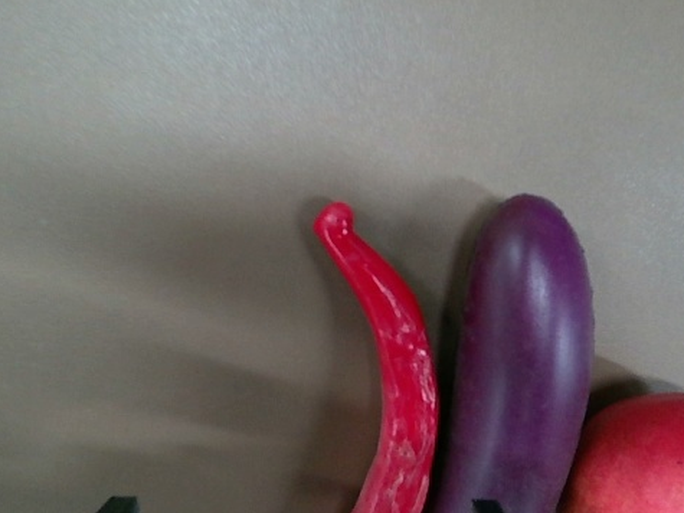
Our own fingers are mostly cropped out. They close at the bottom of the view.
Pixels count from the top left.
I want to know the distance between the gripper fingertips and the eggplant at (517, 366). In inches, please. approximately 3 in
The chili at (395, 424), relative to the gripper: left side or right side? right
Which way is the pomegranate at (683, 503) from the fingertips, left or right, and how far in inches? right 4 in
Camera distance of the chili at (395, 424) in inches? approximately 7 in
